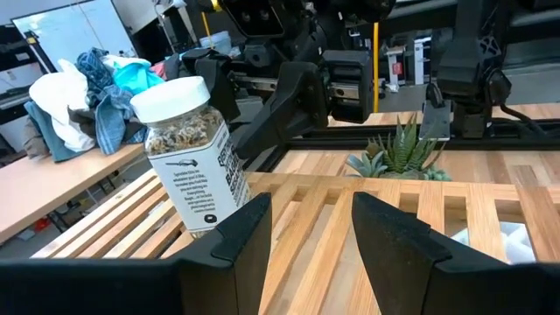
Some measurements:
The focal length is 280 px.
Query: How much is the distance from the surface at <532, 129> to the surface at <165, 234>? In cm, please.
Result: That's roughly 58.3 cm.
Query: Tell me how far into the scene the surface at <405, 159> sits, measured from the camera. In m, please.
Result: The depth is 0.371 m.
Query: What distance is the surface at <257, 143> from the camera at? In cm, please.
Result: That's 19.8 cm.
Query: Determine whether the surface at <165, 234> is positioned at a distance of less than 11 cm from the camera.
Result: no
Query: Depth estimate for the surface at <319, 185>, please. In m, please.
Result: It's about 0.232 m away.
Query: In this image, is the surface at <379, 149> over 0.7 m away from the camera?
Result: no
